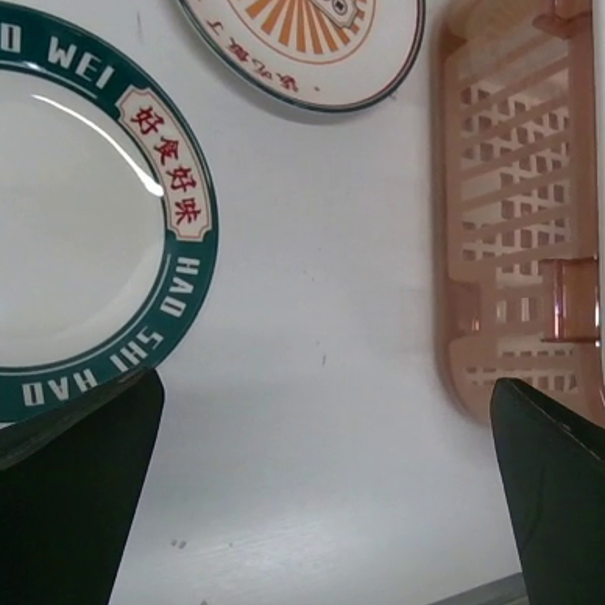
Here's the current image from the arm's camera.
L/R of the dish rack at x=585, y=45 w.r.t. gripper - right
the dish rack depth along approach from the gripper tips - 23.9 centimeters
